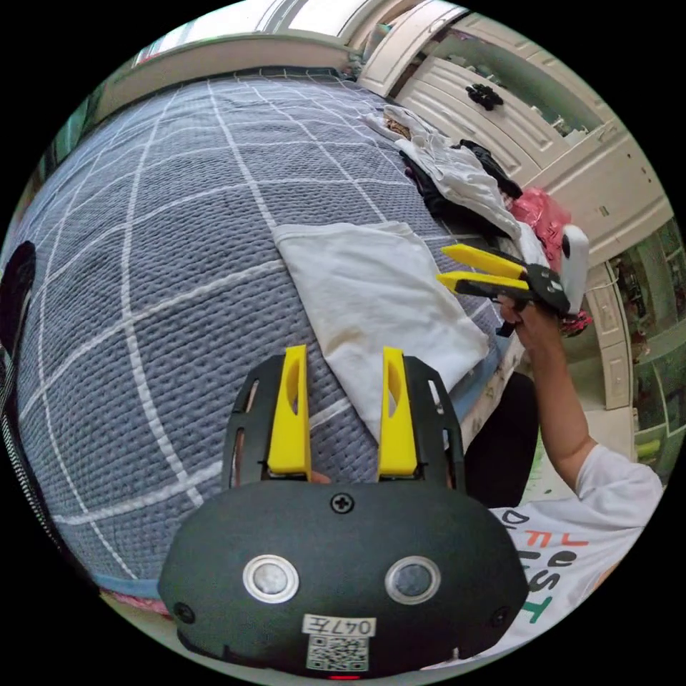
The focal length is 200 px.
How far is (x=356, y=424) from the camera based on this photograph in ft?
0.548

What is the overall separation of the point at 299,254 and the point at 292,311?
0.065 meters

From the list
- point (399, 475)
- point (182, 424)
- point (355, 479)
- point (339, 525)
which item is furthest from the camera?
point (355, 479)

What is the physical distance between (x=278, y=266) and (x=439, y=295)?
0.196 metres

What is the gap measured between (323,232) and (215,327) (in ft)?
0.518

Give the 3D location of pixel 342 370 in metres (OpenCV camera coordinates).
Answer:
(-0.003, 0.019, 0.170)

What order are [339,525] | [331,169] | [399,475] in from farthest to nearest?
[331,169]
[399,475]
[339,525]

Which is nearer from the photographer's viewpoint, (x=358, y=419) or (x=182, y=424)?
(x=182, y=424)

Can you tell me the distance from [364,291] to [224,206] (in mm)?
194

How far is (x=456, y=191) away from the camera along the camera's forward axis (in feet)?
0.917

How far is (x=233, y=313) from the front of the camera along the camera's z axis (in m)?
0.153

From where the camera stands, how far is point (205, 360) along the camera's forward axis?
13.5cm

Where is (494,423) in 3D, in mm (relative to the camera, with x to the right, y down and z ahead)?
(263, 135, 284)

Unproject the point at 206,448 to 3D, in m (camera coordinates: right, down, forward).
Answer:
(-0.105, 0.076, 0.118)

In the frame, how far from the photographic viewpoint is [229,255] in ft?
0.536

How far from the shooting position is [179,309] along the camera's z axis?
13.4 cm

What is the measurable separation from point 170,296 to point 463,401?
339 millimetres

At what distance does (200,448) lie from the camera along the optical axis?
116 millimetres

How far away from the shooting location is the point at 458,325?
9.50 inches

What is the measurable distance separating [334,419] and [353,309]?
10.2cm

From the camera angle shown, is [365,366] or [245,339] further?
[365,366]

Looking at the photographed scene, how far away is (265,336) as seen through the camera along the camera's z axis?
158 mm

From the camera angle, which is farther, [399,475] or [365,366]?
[365,366]
